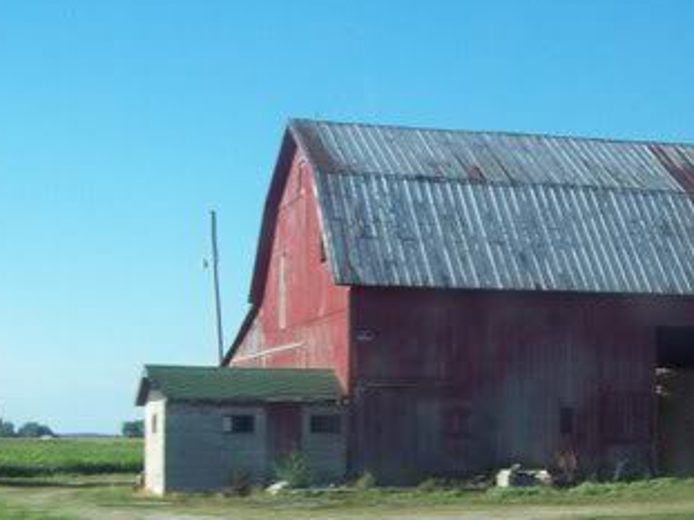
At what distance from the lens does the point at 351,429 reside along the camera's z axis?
34.5 metres

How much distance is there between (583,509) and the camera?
26998 mm

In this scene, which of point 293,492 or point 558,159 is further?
point 558,159

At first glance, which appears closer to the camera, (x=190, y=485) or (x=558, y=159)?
(x=190, y=485)

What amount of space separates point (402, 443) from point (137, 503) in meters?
7.30

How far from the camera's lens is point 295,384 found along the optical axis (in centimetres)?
3444

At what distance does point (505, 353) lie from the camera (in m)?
35.5

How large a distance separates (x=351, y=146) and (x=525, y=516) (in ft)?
52.1

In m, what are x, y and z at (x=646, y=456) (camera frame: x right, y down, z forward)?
(7.76, 5.10, 36.41)

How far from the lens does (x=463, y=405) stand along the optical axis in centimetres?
3522

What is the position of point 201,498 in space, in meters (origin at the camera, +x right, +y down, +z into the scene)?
(-3.21, 5.29, 31.58)

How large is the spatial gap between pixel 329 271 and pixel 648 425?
30.4ft

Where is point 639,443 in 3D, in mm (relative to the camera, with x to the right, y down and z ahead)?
(7577, 4743, 36367)

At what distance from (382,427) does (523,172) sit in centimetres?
880

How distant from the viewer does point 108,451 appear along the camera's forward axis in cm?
5930

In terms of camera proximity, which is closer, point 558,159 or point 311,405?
point 311,405

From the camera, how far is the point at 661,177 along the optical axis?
4056cm

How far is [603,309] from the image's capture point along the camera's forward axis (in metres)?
36.3

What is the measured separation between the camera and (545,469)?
35.4 m

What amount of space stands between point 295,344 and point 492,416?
6841 mm

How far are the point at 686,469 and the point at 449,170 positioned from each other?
1114cm
